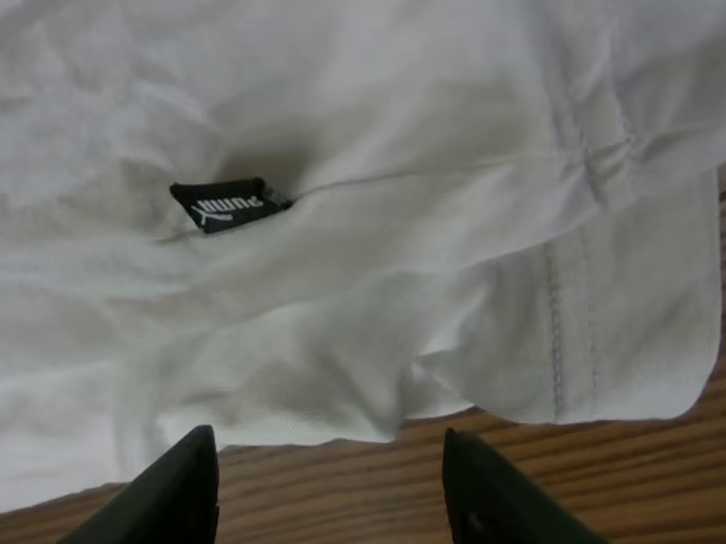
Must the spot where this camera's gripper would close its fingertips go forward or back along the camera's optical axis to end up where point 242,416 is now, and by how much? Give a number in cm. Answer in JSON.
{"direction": "forward", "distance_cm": 3.6}

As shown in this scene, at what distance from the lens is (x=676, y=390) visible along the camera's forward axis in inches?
4.68

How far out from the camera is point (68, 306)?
0.120 m

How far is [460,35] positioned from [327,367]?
0.078m

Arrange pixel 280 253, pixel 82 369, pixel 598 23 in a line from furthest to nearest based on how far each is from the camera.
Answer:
pixel 82 369
pixel 280 253
pixel 598 23

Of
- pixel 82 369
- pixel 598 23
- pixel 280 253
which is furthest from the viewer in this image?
pixel 82 369

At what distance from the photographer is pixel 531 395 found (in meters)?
0.121

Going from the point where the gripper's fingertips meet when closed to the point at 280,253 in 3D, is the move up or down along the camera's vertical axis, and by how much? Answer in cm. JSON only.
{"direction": "up", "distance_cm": 3.9}

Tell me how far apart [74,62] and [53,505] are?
0.171 meters

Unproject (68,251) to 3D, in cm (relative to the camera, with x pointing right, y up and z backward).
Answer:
(-6.9, 0.5, -11.1)

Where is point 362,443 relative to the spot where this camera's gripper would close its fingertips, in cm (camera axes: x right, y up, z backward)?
(0.4, -1.7, -5.2)

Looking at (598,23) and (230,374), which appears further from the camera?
(230,374)

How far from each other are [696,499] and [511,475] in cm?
11.7

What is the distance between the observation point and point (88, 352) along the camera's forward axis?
0.128 m

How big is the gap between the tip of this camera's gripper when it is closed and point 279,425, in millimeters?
41

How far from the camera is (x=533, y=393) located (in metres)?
0.120

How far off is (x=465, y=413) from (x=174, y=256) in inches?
3.41

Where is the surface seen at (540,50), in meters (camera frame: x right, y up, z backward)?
(0.030, 0.038, -0.084)

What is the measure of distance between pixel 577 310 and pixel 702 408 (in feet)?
0.168

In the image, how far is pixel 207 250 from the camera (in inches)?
4.25

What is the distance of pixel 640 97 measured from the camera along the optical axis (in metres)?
0.088

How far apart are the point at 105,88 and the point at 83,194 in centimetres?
2.5

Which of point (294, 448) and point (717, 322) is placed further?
point (294, 448)

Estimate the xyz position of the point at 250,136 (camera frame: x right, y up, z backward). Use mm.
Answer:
(-23, 27, -98)

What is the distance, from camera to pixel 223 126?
0.096m

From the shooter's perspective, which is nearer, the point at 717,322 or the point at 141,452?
the point at 717,322

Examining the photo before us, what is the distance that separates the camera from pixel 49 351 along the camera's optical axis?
0.423 feet
